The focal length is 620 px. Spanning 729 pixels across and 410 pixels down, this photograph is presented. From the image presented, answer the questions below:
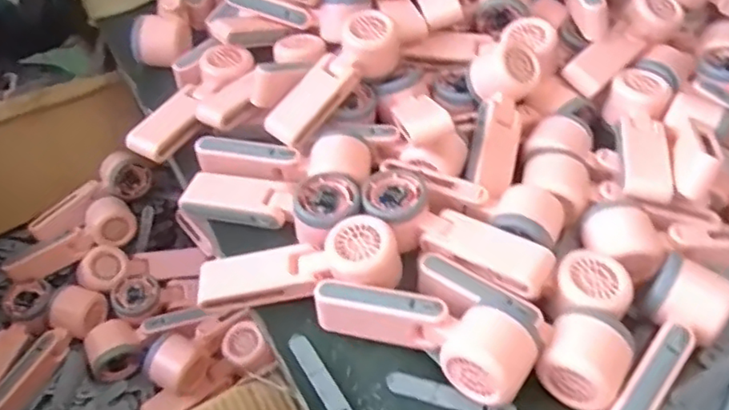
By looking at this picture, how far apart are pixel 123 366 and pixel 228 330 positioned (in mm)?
128

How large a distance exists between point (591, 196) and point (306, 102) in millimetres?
279

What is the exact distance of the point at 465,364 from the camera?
44.9 cm

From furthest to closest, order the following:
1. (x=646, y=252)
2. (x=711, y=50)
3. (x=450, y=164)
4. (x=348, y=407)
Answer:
(x=711, y=50), (x=450, y=164), (x=646, y=252), (x=348, y=407)

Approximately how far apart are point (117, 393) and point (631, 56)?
0.688 meters

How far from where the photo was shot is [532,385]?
0.484 m

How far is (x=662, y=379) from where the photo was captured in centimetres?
45.2

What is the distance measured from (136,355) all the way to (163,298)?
0.242 ft

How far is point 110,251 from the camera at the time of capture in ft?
2.621

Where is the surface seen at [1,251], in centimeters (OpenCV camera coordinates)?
(-48.5, 6.1, 82.3)

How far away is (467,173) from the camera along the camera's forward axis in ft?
1.922

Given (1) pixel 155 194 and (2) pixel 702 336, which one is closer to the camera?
(2) pixel 702 336

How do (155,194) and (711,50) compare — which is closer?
(711,50)

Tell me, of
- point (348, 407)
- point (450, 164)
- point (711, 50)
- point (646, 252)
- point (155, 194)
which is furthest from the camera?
point (155, 194)

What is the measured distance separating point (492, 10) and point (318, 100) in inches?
8.80

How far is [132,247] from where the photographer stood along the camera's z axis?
0.837 metres

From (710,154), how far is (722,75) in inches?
7.35

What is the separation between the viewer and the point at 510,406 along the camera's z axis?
467 mm

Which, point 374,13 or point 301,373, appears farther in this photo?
point 374,13

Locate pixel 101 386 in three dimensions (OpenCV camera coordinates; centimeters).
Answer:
(-31.1, 21.3, 74.3)

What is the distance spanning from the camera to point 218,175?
580mm

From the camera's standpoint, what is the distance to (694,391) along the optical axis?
1.573 feet

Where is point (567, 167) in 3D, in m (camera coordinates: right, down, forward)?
(0.188, -0.036, 0.580)
